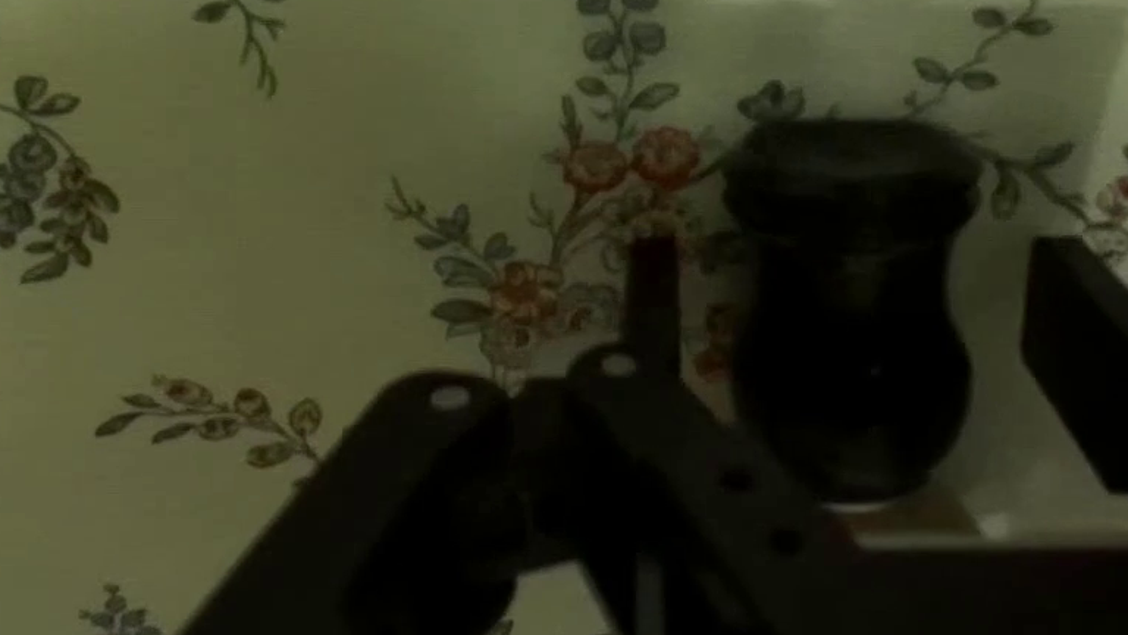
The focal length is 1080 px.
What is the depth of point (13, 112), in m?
0.152
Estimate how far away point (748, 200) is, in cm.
15.7
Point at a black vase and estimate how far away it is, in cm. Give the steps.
Pixel: (851, 316)
Endpoints: (851, 119), (851, 503)
Apparent size = 503 - 119 = 384 px
Physical size ~ 5.9 cm
Depth = focal length * physical size / apparent size = 1080 * 5.9 / 384 = 16.6 cm
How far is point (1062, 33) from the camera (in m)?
0.163
